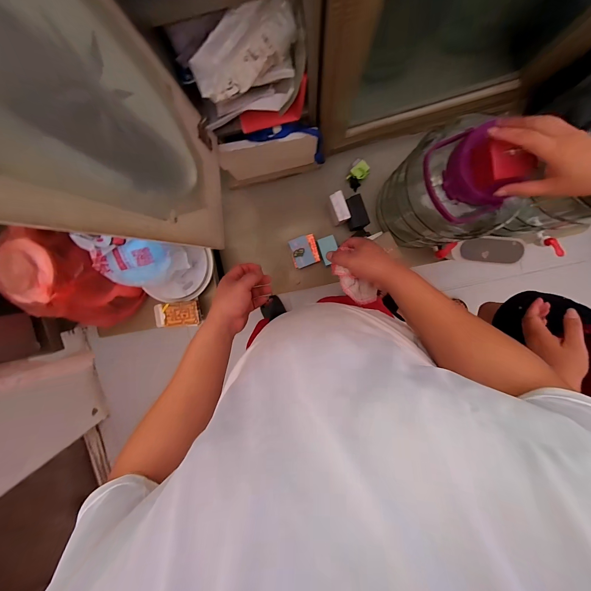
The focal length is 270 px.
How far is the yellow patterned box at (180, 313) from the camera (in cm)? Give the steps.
Edges: (154, 317), (200, 311)
Actual span: about 11.4 cm
Span in the image = sqrt((200 - 154)^2 + (317 - 311)^2) = 46 px
Depth = focal length * actual span / span in the image = 270 * 11.4 / 46 = 66.9 cm
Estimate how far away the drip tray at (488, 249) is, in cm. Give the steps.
Edges: (452, 249), (524, 254)
Actual span: about 18.5 cm
Span in the image = sqrt((524 - 452)^2 + (254 - 249)^2) = 72 px
Depth = focal length * actual span / span in the image = 270 * 18.5 / 72 = 69.4 cm
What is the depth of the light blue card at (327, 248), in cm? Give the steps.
Edges: (321, 238), (330, 265)
Actual span: about 7.9 cm
Span in the image = sqrt((330 - 321)^2 + (265 - 238)^2) = 28 px
Depth = focal length * actual span / span in the image = 270 * 7.9 / 28 = 76.2 cm
